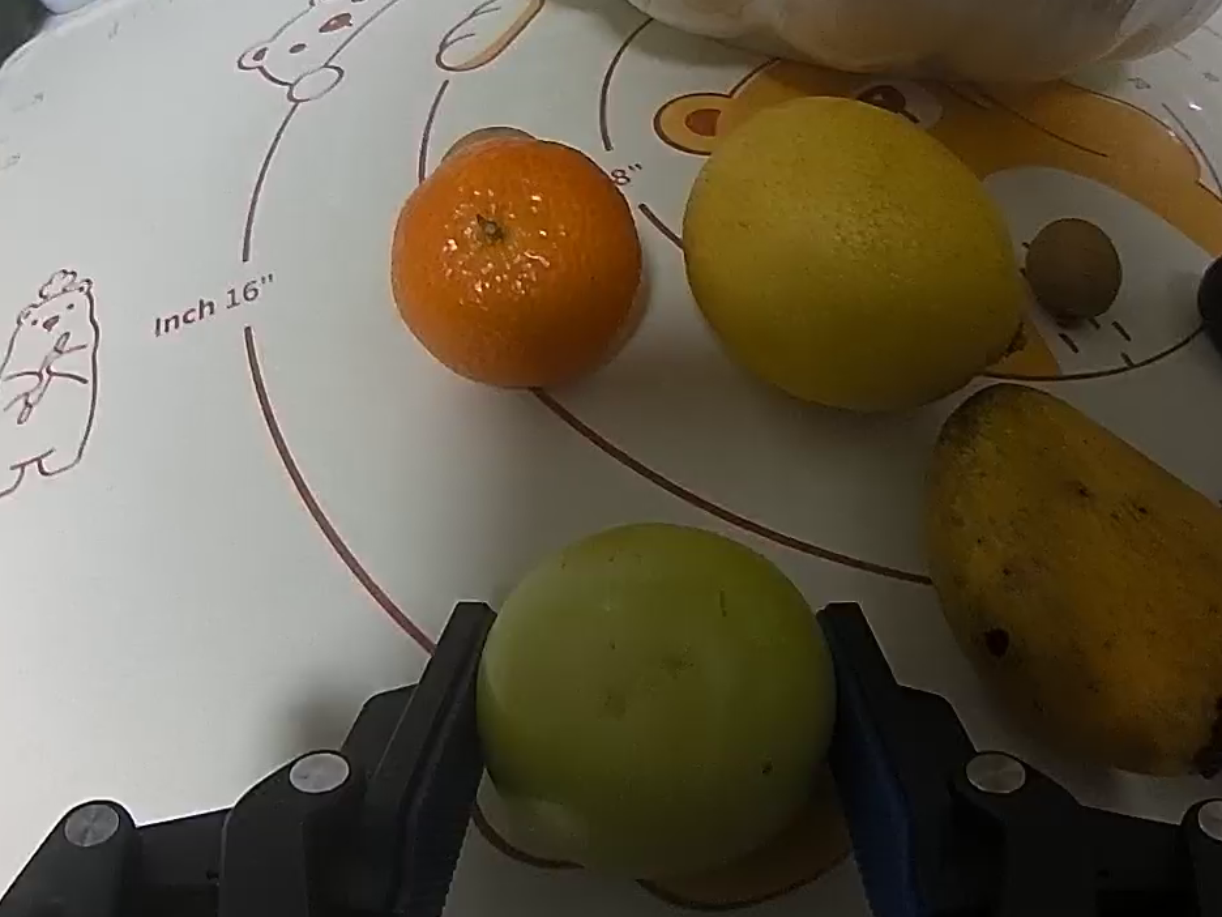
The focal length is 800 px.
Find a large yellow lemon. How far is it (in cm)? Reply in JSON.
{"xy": [847, 252], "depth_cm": 11.9}
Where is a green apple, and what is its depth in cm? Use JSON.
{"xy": [650, 691], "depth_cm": 8.7}
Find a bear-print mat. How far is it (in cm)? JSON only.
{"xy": [141, 521], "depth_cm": 14.3}
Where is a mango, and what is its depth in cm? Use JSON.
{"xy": [1102, 589], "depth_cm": 9.9}
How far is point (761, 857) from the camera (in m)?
0.11
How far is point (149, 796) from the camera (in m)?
0.11
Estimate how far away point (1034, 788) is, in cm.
7.0
